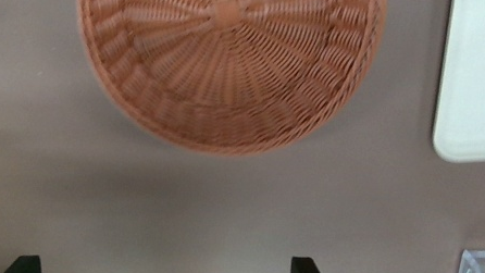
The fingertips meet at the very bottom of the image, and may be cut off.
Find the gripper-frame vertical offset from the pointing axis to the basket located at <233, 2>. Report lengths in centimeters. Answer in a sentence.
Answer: Measured in the wrist cam image, the basket located at <233, 2>'s vertical distance from the end effector's aim line is 13.4cm up.
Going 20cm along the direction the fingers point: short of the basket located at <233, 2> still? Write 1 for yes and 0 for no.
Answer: 1
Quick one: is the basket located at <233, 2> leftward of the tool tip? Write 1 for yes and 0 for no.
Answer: 0
